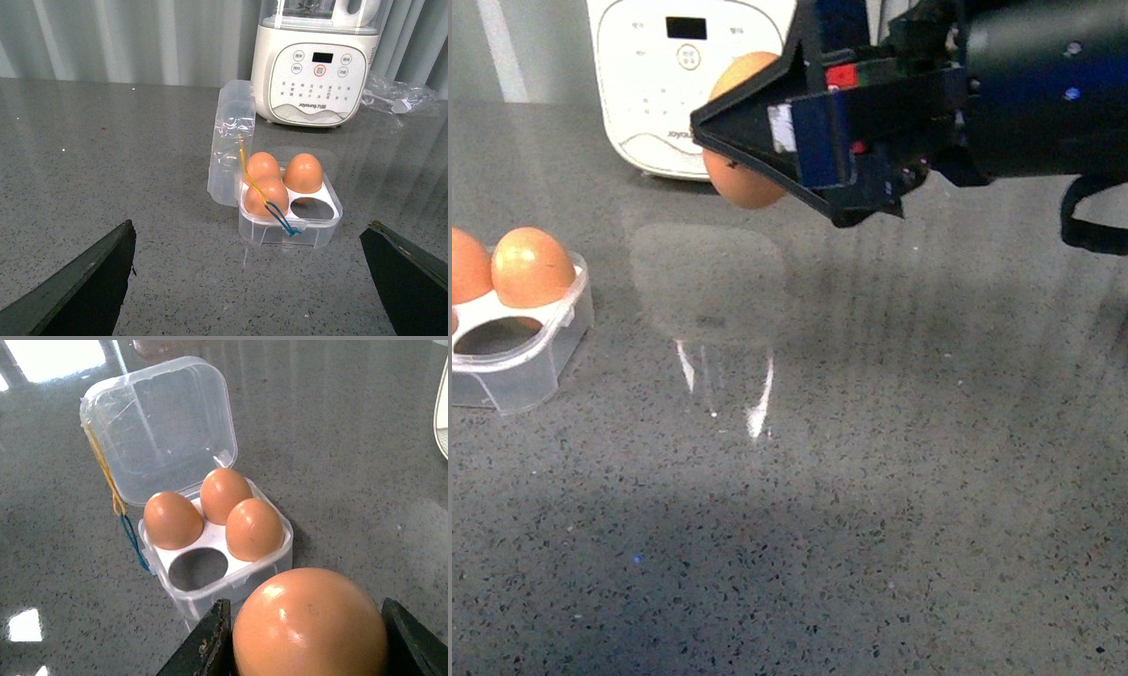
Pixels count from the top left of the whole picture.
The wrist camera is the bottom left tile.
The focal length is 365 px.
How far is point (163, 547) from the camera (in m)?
0.274
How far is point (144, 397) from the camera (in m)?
0.255
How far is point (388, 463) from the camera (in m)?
0.373
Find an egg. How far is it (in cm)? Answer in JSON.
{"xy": [307, 651], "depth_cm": 8.1}
